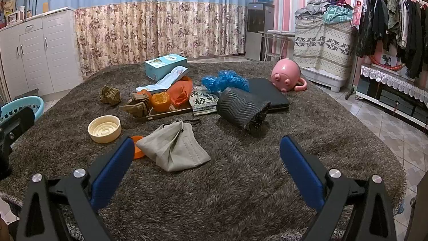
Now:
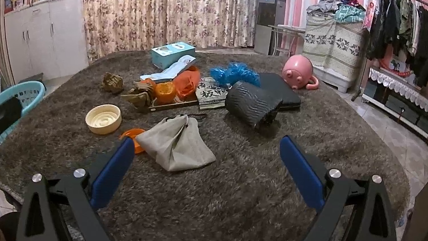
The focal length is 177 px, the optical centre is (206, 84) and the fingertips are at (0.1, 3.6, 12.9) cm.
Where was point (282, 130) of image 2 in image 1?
[271, 130]
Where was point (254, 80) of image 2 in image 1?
[243, 85]
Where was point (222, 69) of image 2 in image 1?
[213, 78]
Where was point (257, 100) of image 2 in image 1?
[245, 103]
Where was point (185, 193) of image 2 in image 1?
[184, 189]
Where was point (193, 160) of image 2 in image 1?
[189, 161]
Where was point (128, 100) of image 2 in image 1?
[127, 111]
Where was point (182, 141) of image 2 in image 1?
[179, 145]
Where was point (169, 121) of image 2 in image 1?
[165, 127]
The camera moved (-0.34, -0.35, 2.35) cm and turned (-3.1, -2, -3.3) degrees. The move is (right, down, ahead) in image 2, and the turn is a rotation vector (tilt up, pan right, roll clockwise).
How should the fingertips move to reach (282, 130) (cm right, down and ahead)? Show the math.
Same point in image 1: (271, 130)
Lens distortion: small
With the camera's turn undone = (271, 130) rotated by (3.1, 2, 3.3) degrees = (275, 124)
Parallax in x = 275 − 282 = -7 px, too small to triangulate
Depth by eye ≈ 25.7 cm
Right of the camera ≈ 12.1 cm
Down from the camera ≈ 7.3 cm
From the fingertips = (right, down, depth) − fingertips = (12.1, 7.3, 25.7) − (0.1, 3.6, 12.9) = (12.0, 3.7, 12.8) cm
Between the fingers? no
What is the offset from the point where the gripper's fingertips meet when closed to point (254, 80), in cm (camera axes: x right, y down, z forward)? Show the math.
Same point in image 1: (243, 85)
Lens distortion: small
With the camera's turn undone = (243, 85) rotated by (3.1, 2, 3.3) degrees = (250, 78)
Parallax in x = 250 − 254 = -4 px, too small to triangulate
Depth by eye ≈ 34.0 cm
Right of the camera ≈ 9.6 cm
Down from the camera ≈ -0.9 cm
From the fingertips = (right, down, depth) − fingertips = (9.6, -0.9, 34.0) − (0.1, 3.6, 12.9) = (9.5, -4.5, 21.1) cm
Between the fingers? no
